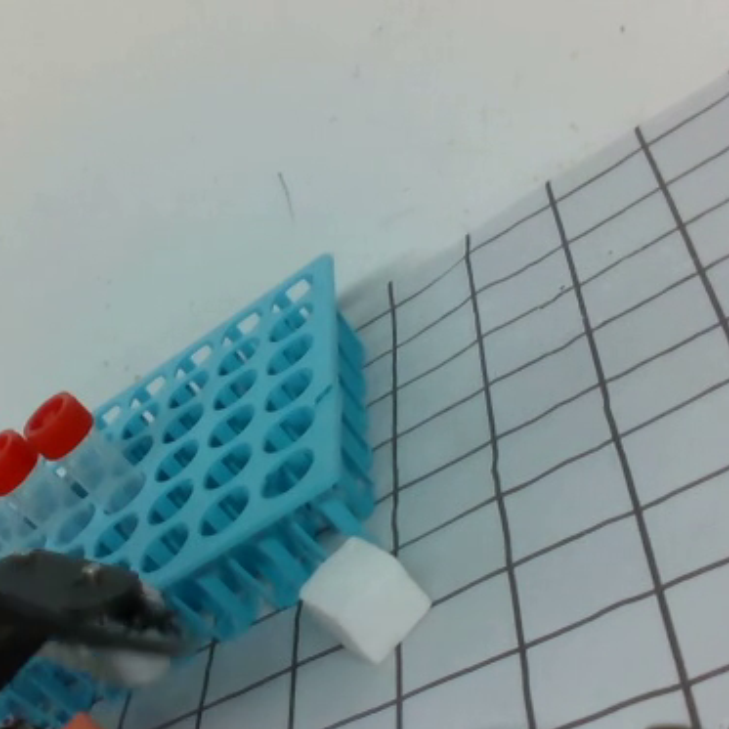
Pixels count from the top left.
### Determine whether the white block at pixel x=362, y=597 is narrower than 8 cm.
(a) No
(b) Yes
b

### is the test tube at pixel x=63, y=434 over 1 cm wide
(a) No
(b) Yes
b

### Need to know the nearer one: the test tube at pixel x=63, y=434 or the white block at pixel x=362, y=597.
(a) the test tube
(b) the white block
b

